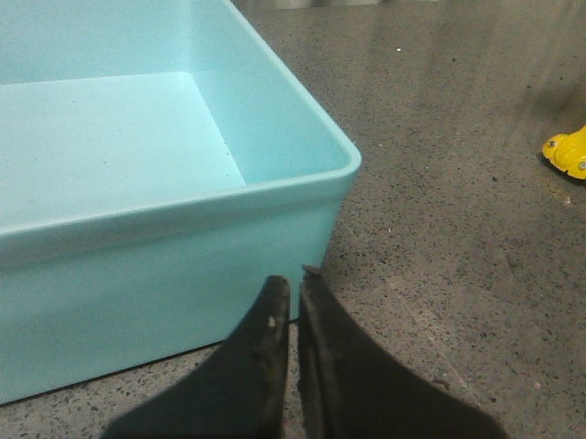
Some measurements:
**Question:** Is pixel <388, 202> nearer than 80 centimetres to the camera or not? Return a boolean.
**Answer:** True

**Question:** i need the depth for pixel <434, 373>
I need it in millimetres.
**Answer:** 220 millimetres.

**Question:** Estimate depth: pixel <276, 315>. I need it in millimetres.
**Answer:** 88 millimetres.

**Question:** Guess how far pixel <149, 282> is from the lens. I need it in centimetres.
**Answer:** 16.5 centimetres.

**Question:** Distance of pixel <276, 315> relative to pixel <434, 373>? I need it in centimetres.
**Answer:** 16.2 centimetres.

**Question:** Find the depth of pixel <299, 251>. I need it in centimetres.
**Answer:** 18.7 centimetres.

